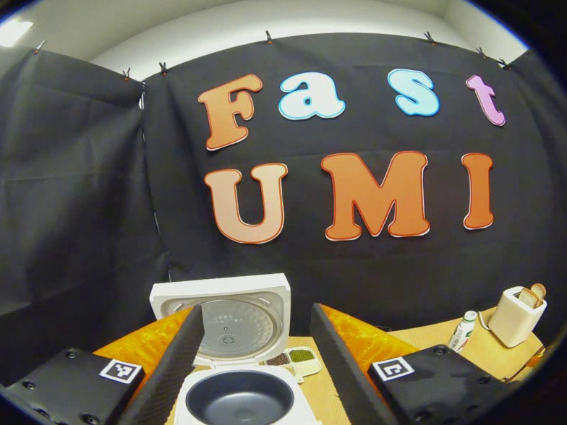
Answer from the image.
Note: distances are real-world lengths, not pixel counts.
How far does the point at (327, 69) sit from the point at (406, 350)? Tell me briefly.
I get 37.1 inches.
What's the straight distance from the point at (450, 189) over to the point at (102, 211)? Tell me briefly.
About 47.2 inches apart.
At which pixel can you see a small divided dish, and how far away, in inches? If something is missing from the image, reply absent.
(301, 358), 22.2 inches
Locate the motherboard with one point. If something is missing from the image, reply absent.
absent
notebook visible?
no
